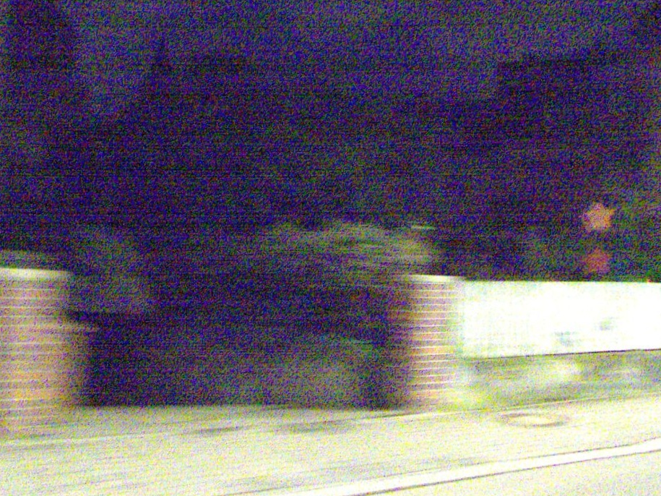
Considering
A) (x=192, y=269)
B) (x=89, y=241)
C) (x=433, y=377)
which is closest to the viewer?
(x=433, y=377)

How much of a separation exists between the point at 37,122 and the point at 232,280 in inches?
565

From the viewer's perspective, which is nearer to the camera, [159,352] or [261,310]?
[261,310]

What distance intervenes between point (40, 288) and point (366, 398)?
5.01 metres

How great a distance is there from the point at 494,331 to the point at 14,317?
5.92 meters

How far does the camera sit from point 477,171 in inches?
1690

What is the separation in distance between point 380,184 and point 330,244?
392 centimetres

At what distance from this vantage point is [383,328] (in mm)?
9674

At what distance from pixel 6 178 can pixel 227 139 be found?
30.7ft

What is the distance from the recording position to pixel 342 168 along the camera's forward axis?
13305 mm

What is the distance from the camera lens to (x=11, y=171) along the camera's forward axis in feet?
69.3

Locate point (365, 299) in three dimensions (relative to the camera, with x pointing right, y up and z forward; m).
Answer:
(0.48, -0.71, 10.17)

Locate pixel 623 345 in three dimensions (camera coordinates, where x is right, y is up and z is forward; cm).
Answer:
(425, -140, 1088)

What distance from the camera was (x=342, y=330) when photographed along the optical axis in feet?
34.5

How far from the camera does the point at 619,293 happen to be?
10.8 m

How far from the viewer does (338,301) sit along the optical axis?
34.3 feet

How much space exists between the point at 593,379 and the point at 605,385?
0.29 m

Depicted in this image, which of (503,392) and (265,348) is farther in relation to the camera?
(265,348)

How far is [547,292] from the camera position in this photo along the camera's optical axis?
1003cm

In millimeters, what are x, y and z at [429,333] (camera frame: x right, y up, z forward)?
(1179, -997, 8724)

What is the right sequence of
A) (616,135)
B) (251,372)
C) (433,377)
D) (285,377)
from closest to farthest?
(433,377) → (285,377) → (251,372) → (616,135)

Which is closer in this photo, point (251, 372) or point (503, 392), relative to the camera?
point (503, 392)

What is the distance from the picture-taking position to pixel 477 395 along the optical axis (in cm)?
908
